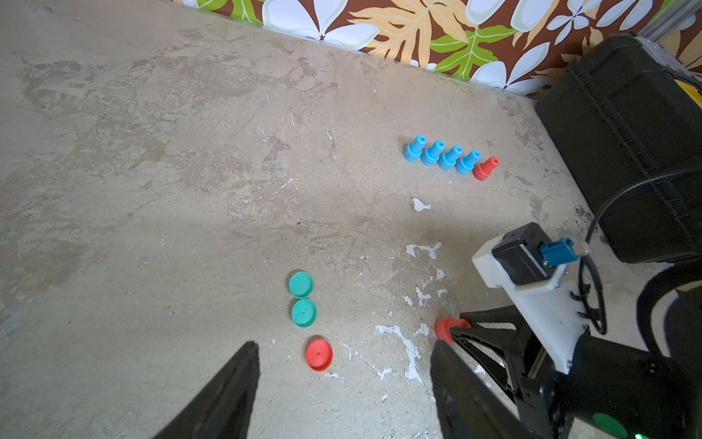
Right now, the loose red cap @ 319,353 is 0.171 metres from the gripper tips.
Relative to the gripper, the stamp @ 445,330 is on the right.
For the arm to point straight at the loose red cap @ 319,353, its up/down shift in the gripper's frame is 0.137 metres down.
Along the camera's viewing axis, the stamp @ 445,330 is 0.280 metres out.
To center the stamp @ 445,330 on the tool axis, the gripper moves 0.112 metres right and 0.147 metres down.
